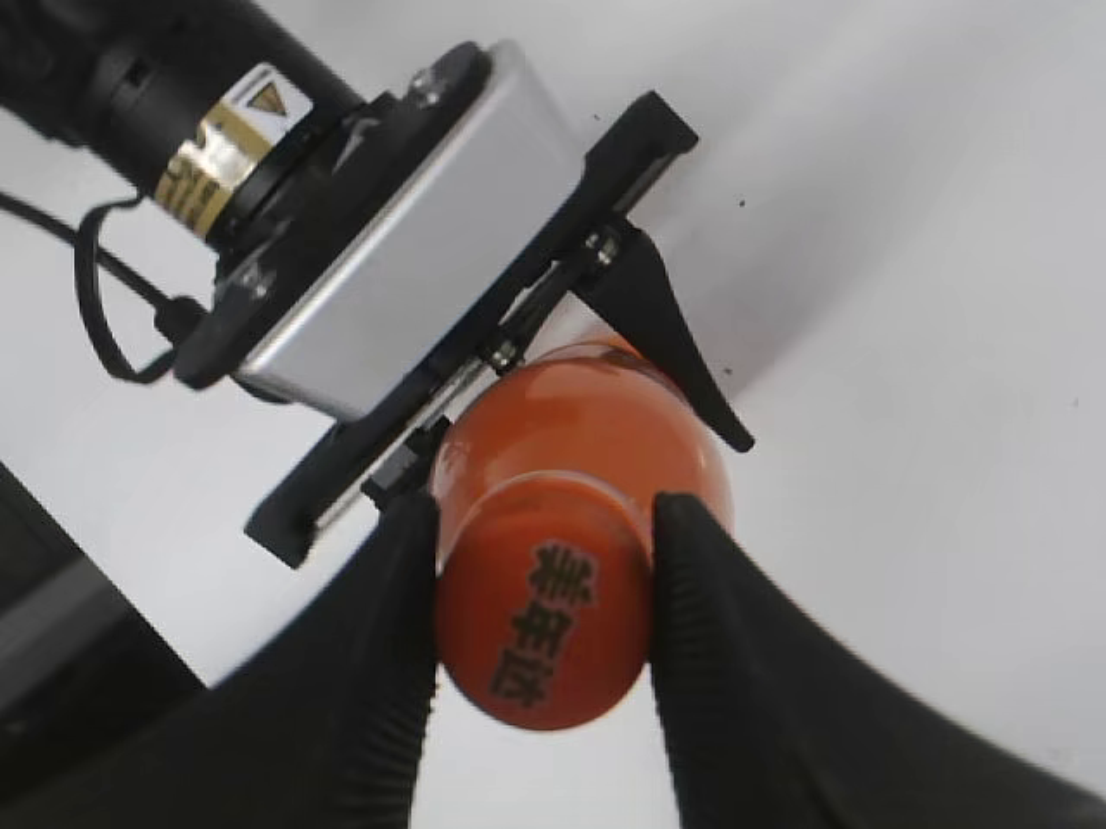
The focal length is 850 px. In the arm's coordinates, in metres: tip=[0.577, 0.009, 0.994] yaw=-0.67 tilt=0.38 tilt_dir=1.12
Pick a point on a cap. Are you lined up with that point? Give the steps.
Cap: at (545, 603)
Where the gripper would land: (548, 561)
Error right in the image ≈ 0.001 m
Error up in the image ≈ 0.000 m
Image right, in the arm's axes = (cos(yaw), sin(yaw)) = (cos(-0.67), sin(-0.67)) = (0.784, -0.621)
Image up, in the arm's axes = (-sin(yaw), cos(yaw)) = (0.621, 0.784)
Move = error right · image right + error up · image up = 0.001 · (0.784, -0.621) + 0.000 · (0.621, 0.784) = (0.001, -0.001) m
Goal = tip + move = (0.577, 0.009) + (0.001, -0.001) = (0.578, 0.008) m
Length of the move = √(0.001² + (-0.001)²) = 0.001 m
Lined up (within 0.02 m)? 0.001 < 0.02, so yes
